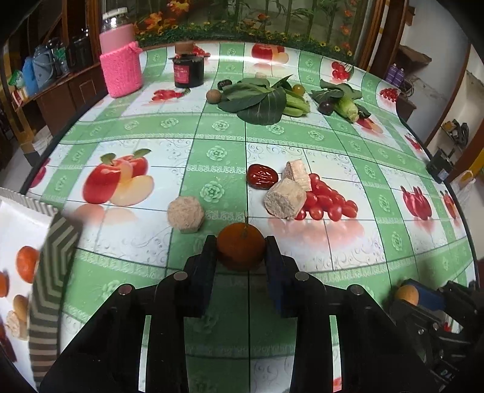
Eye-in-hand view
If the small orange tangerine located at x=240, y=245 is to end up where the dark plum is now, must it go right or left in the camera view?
right
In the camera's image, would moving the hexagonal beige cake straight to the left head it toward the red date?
no
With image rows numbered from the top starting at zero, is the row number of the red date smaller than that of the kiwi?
no
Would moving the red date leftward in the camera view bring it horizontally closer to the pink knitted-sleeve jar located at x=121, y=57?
yes
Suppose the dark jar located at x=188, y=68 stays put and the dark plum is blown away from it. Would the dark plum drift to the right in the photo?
yes
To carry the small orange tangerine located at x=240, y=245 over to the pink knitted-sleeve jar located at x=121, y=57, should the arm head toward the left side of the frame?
yes
